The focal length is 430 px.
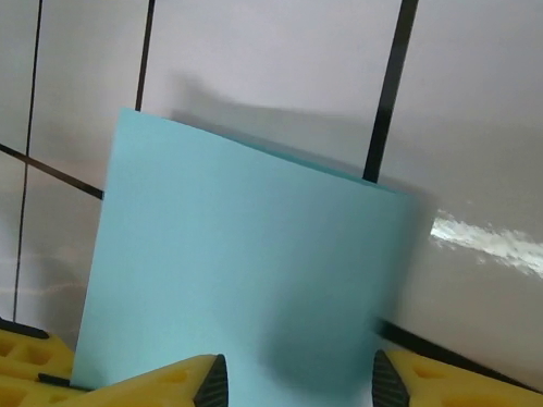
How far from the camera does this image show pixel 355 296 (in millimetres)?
96

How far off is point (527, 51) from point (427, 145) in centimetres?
2.4

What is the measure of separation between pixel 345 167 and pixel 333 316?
35mm

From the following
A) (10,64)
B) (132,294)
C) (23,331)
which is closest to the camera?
(132,294)

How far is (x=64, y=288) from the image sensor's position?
202 mm

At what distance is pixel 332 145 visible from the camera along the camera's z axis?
0.104 m

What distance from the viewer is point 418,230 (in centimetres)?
8.9

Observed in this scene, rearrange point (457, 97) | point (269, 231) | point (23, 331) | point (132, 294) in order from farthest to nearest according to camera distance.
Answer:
point (23, 331), point (132, 294), point (269, 231), point (457, 97)

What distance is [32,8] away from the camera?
22.5 centimetres

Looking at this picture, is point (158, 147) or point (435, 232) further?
point (158, 147)

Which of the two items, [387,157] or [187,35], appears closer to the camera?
[387,157]

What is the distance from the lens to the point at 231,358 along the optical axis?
0.114m

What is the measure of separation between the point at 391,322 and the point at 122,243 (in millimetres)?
86

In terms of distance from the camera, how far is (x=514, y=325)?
0.252ft

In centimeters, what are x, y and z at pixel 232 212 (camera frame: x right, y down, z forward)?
(-1.0, 0.2, 11.3)

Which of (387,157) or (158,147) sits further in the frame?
(158,147)

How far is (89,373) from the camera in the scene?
14.5cm

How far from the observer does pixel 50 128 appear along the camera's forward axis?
211mm

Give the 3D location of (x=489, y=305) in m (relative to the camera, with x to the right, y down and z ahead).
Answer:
(0.042, 0.020, 0.080)

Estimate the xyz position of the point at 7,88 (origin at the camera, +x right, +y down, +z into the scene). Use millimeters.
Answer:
(-149, -65, 249)

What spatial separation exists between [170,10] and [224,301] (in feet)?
0.325

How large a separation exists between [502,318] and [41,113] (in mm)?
220

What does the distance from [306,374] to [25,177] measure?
199 mm
